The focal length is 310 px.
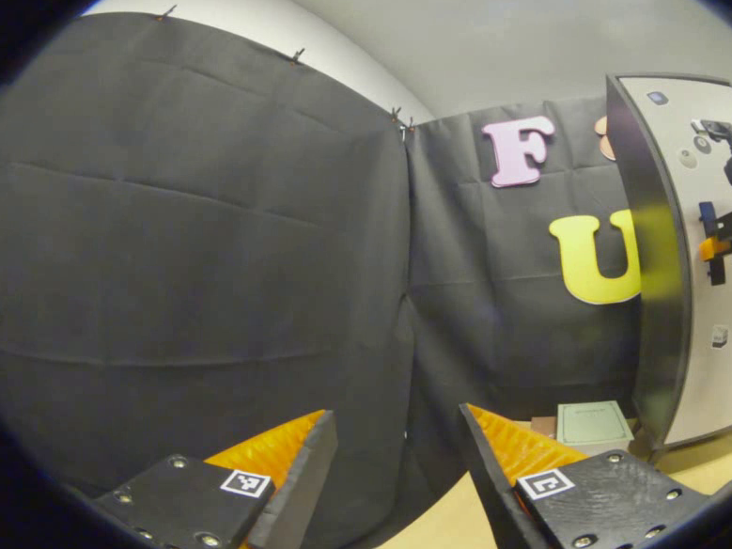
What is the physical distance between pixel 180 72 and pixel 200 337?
2.737 ft

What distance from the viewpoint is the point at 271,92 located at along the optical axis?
0.809 metres

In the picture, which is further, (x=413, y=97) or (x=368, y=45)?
(x=413, y=97)

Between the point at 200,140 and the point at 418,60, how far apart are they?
2.554 metres

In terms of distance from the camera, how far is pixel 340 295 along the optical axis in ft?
2.957

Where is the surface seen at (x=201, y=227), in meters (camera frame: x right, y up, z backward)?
(-0.393, 0.119, -0.630)

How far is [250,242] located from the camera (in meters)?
0.722

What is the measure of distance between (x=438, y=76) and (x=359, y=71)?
0.963 m

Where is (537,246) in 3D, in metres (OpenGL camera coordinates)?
(0.580, 0.102, -0.892)

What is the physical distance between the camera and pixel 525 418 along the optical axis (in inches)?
31.72

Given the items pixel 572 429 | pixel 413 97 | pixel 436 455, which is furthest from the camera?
pixel 413 97

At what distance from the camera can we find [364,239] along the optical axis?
1018 mm

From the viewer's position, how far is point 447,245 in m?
1.087

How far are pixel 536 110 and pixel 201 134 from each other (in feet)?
4.268

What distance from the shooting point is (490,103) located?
99.62 inches

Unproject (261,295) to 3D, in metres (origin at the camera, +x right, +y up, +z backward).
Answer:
(-0.263, -0.062, -0.723)

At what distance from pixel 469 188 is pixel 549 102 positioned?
638 millimetres

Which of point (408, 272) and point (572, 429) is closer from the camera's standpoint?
point (572, 429)

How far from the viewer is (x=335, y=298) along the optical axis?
2.911 feet

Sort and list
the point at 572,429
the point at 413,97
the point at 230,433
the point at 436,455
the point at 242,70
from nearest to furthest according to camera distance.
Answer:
the point at 572,429 → the point at 230,433 → the point at 242,70 → the point at 436,455 → the point at 413,97

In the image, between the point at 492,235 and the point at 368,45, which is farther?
the point at 368,45

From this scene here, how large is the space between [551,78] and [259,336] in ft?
10.454

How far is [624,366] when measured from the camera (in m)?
0.626
